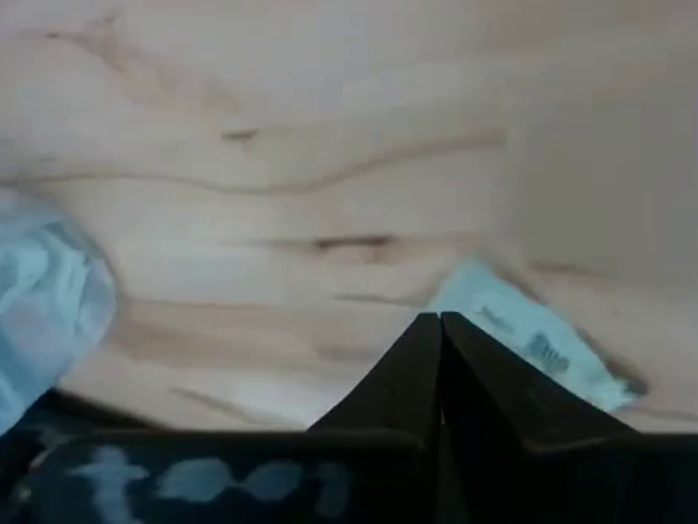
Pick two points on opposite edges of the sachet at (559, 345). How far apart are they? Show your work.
Actual size: about 5.4 cm
Endpoints: (444, 279), (632, 386)
Apparent size = sqrt((632 - 444)^2 + (386 - 279)^2) = 216 px
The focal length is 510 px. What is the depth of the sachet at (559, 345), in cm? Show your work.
Distance = focal length * actual size / apparent size = 510 * 5.4 / 216 = 12.8 cm
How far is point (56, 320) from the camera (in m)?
0.221
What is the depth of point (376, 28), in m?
0.104
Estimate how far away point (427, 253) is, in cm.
13.3
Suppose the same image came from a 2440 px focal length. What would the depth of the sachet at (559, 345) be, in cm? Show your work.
Distance = focal length * actual size / apparent size = 2440 * 5.4 / 216 = 61.0 cm
